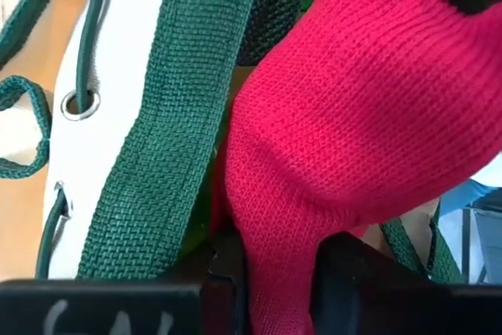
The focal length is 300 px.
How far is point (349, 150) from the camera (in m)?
0.066
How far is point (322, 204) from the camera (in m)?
0.073
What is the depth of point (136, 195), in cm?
7.1
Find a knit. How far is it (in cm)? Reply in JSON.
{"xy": [387, 99], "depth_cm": 6.1}
